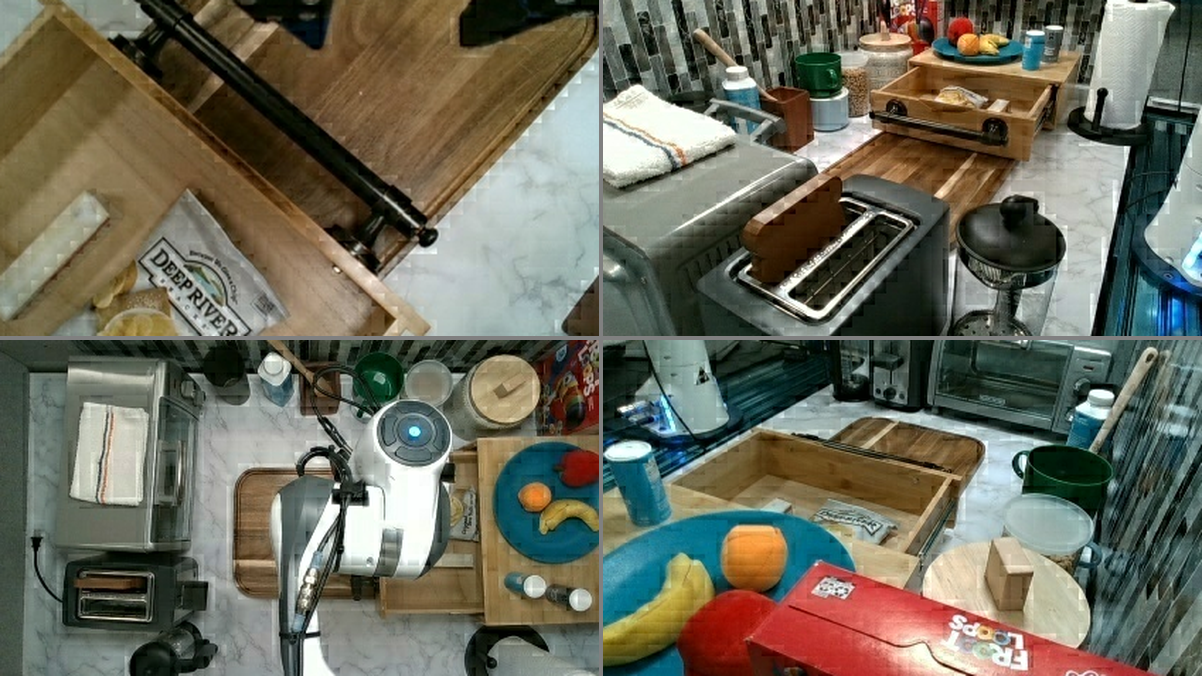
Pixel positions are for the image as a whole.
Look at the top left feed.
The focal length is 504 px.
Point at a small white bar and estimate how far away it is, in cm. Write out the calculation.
Location: (46, 253)
Edges: (31, 242), (58, 268)
Apparent size = √((58 - 31)² + (268 - 242)²) = 37 px
True size ≈ 3.0 cm
Distance from the camera = focal length × true size / apparent size = 504 × 3.0 / 37 = 40.9 cm
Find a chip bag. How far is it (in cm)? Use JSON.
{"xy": [177, 307], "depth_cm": 38.8}
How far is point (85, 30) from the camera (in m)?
0.368
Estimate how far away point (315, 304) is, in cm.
41.7
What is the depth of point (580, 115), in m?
0.442
